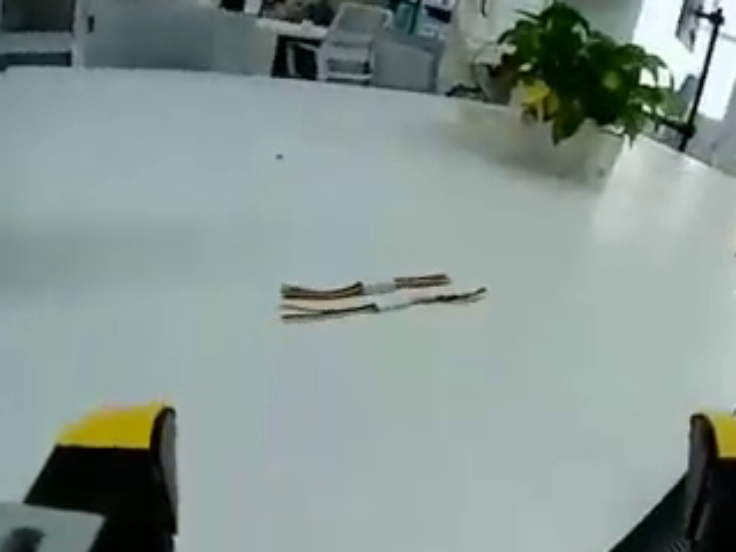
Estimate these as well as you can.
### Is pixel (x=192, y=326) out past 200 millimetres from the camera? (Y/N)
Y

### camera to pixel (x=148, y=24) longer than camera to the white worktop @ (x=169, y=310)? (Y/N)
Y

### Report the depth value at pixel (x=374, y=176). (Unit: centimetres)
approx. 67.6 centimetres

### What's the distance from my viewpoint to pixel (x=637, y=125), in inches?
approx. 31.2 inches

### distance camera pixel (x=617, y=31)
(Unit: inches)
approx. 191.4 inches

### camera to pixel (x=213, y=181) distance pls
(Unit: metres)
approx. 0.548 metres

